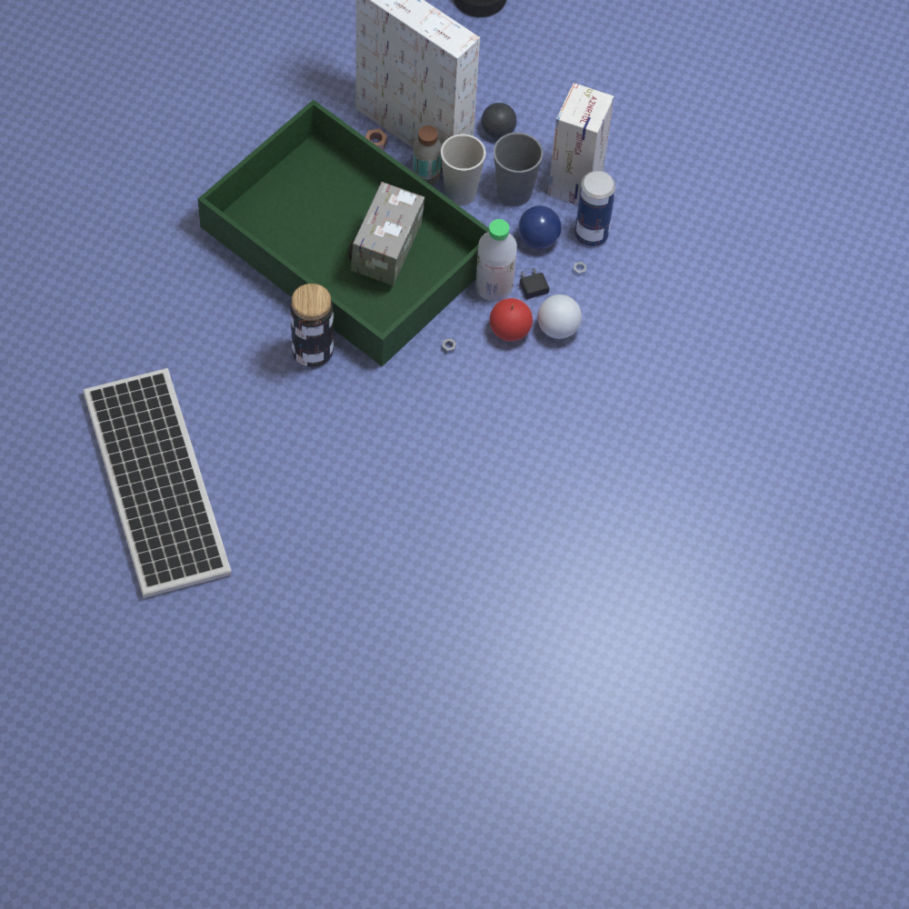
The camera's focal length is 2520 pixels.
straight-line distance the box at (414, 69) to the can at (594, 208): 0.35 metres.
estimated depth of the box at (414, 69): 3.84 metres.
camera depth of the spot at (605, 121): 3.83 metres.
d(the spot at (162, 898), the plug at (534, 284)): 1.11 metres.
